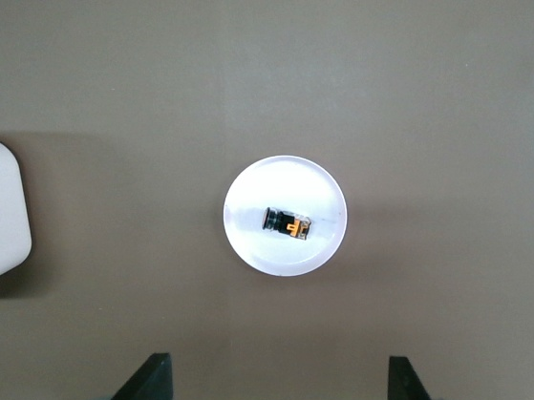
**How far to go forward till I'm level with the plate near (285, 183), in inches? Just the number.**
16.1

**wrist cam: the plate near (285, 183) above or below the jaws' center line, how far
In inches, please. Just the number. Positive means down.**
-3.3

